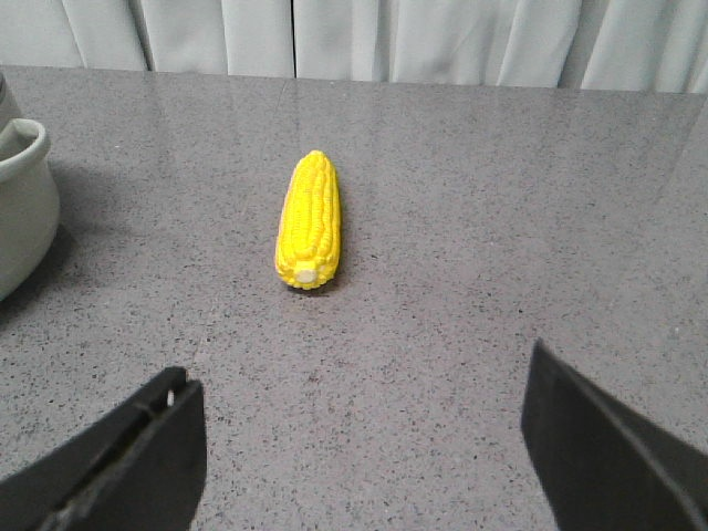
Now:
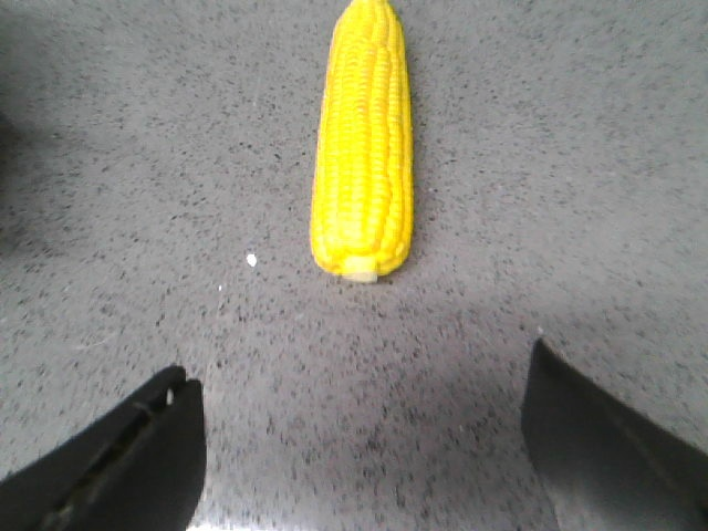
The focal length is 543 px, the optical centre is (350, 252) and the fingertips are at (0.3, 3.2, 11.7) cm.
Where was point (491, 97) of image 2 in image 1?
[392, 209]
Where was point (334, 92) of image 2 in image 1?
[292, 189]
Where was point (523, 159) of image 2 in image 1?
[413, 237]
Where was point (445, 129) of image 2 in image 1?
[363, 223]
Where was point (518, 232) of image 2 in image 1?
[410, 271]
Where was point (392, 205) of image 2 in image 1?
[324, 233]
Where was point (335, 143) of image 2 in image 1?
[291, 207]
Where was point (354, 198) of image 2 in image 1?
[300, 228]
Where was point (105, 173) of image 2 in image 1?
[142, 246]
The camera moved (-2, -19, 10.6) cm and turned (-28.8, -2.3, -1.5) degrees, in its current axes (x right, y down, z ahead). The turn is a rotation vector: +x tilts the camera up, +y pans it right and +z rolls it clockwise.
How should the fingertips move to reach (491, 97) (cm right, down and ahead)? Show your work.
In image 1: (392, 209)
Lens distortion: small
Without the rotation = (392, 209) rotated by (28.8, 2.3, 1.5) degrees = (430, -104)
Shift in y = -104 − 97 = -201 px
Pixels from centre = -104 − 252 = -356 px
Depth = (focal length × move down − pixels from centre × move ahead) ÷ shift = (543 × (-19) − (-356) × 10.6) ÷ (-201) = (-10317 − (-3773.6)) ÷ (-201) = -6543.4 ÷ (-201) = 32.6 cm
Right of the camera = (x − centre x) × depth ÷ focal length = (491 − 350) × 32.6 ÷ 543 = 8.5 cm
Down from the camera = (y − centre y) × depth ÷ focal length = (97 − 252) × 32.6 ÷ 543 = -9.3 cm
Offset = (right, down, depth) − fingertips = (8.5, -9.3, 32.6) − (0.3, 3.2, 11.7) = (8.2, -12.5, 20.9) cm
Between the fingers? no
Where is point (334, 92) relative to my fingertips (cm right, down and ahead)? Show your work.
In image 1: (292, 189)
Lens distortion: small
Without the rotation = (292, 189) rotated by (28.8, 2.3, 1.5) degrees = (310, -135)
Shift in y = -135 − 92 = -227 px
Pixels from centre = -135 − 252 = -387 px
Depth = (focal length × move down − pixels from centre × move ahead) ÷ shift = (543 × (-19) − (-387) × 10.6) ÷ (-227) = (-10317 − (-4102.2)) ÷ (-227) = -6214.8 ÷ (-227) = 27.4 cm
Right of the camera = (x − centre x) × depth ÷ focal length = (334 − 350) × 27.4 ÷ 543 = -0.8 cm
Down from the camera = (y − centre y) × depth ÷ focal length = (92 − 252) × 27.4 ÷ 543 = -8.1 cm
Offset = (right, down, depth) − fingertips = (-0.8, -8.1, 27.4) − (0.3, 3.2, 11.7) = (-1.1, -11.3, 15.7) cm
Between the fingers? no
